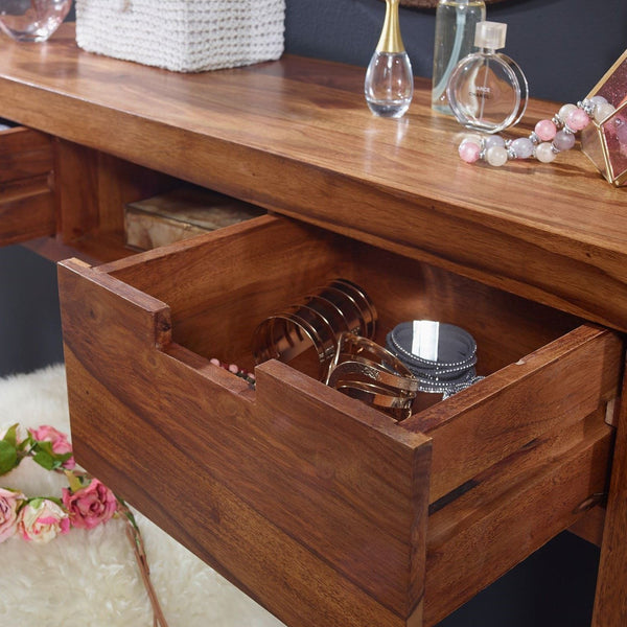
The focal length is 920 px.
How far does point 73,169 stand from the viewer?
1.27 meters

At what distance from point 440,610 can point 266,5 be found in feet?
3.29

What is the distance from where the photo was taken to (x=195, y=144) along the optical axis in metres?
0.99

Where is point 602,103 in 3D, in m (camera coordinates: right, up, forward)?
(0.27, 0.20, 0.87)

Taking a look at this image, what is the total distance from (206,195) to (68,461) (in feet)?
1.59

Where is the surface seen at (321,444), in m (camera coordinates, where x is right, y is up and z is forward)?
(0.01, -0.09, 0.63)

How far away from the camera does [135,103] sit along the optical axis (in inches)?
43.3

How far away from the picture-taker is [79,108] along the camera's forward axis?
112 centimetres

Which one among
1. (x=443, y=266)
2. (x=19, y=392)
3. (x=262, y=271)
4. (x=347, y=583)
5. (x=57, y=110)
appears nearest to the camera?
(x=347, y=583)

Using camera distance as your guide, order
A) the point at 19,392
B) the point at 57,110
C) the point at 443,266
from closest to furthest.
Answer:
1. the point at 443,266
2. the point at 57,110
3. the point at 19,392

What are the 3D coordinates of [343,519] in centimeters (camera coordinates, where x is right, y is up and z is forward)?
(2, -14, 63)

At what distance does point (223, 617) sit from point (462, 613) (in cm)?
38

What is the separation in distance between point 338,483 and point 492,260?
25cm

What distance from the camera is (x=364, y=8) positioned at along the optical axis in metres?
1.34

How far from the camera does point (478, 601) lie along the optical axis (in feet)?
4.59

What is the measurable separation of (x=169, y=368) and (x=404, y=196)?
25 cm

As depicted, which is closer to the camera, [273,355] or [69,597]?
[273,355]

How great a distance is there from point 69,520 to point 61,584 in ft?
0.30

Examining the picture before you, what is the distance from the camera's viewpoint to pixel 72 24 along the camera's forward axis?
1.68 meters

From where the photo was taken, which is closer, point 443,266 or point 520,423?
point 520,423

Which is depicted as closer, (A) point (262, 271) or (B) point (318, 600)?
(B) point (318, 600)

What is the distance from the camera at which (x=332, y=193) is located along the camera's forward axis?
872 mm

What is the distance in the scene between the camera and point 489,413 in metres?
0.65
